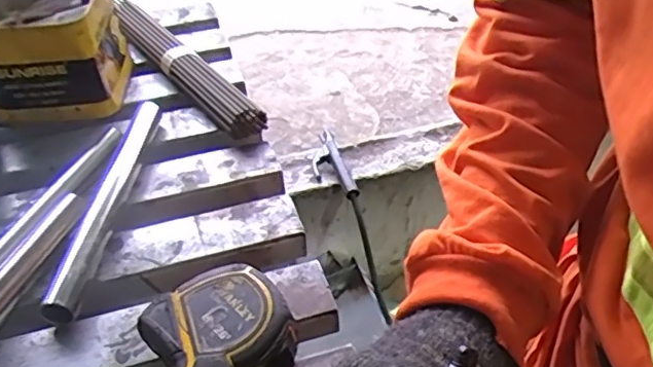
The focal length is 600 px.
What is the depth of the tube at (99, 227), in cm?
45.9
